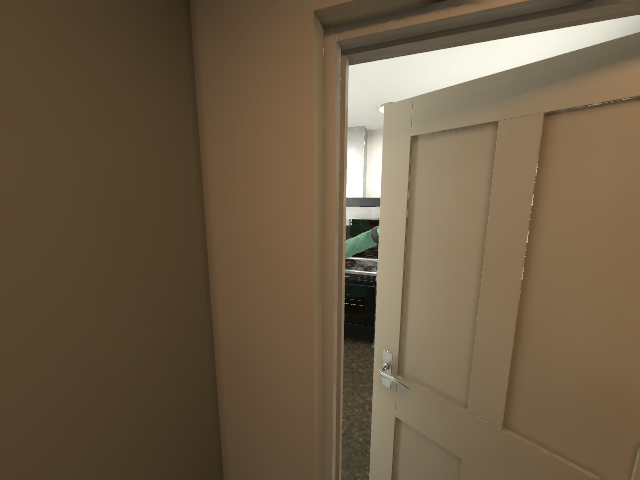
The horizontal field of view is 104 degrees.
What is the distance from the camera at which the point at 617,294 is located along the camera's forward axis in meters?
0.563

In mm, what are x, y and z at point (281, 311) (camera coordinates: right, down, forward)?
(-94, 174, 616)

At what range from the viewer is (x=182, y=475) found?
62.9 centimetres

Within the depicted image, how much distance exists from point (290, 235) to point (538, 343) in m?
0.711

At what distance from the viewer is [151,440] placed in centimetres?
54.4

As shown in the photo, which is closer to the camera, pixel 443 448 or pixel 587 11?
pixel 587 11

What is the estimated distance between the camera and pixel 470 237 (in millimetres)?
754

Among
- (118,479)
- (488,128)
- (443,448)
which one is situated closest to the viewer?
(118,479)

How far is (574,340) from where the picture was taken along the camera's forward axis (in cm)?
62.0

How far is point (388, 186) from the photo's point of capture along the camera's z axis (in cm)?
90.7

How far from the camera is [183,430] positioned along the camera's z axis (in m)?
0.624

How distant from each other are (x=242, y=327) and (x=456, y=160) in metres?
0.775

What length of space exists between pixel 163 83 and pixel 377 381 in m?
1.183

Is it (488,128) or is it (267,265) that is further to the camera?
(488,128)

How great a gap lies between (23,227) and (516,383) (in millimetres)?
1111

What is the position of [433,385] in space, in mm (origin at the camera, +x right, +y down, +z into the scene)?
(398, 510, 888)

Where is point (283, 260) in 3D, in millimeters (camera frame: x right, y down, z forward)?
(-85, 48, 593)

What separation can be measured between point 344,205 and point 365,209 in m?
2.734

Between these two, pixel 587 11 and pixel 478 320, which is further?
pixel 478 320

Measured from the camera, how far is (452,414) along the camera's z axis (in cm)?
83.8

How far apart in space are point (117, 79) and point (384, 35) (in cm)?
50.8

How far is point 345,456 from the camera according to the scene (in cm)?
166.0

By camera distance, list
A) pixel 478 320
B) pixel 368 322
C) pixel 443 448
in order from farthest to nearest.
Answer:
pixel 368 322
pixel 443 448
pixel 478 320
